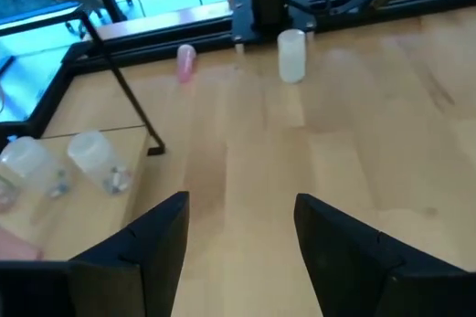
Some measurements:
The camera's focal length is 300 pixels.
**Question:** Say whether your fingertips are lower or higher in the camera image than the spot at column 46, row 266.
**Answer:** In the camera image, the fingertips appear higher than the spot at column 46, row 266.

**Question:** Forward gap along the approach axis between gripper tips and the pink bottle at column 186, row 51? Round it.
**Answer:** 40 cm forward.

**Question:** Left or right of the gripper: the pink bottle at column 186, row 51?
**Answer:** Left, no doubt.

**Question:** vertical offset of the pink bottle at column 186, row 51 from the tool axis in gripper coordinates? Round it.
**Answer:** It's 5 cm up.

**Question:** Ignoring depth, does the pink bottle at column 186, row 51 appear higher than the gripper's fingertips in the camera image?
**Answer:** Yes.

